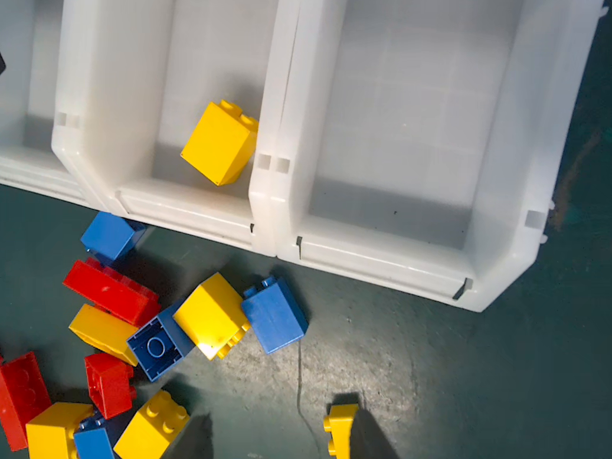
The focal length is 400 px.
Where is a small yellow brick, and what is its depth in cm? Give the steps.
Position in the image: (209, 315)
Endpoints: (192, 293), (238, 341)
Size in the image = sqrt((238 - 192)^2 + (341 - 293)^2) = 66 px
True size ≈ 4.3 cm
Distance = focal length * true size / size in the image = 400 * 4.3 / 66 = 26.1 cm
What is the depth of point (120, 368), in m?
0.297
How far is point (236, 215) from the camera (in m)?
0.242
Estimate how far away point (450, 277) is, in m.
0.212
